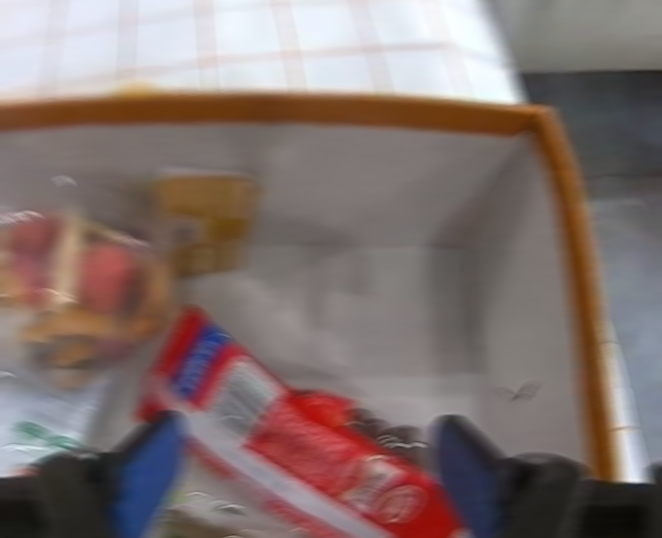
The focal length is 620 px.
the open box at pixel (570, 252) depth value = 19.7 cm.
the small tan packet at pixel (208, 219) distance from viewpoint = 25.9 cm.
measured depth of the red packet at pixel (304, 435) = 23.0 cm.
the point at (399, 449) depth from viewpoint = 25.2 cm.
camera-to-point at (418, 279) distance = 30.0 cm.
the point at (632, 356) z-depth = 74.1 cm.
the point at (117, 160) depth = 22.5 cm.
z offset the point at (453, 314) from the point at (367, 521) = 6.3 cm.
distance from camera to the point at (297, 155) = 23.0 cm.
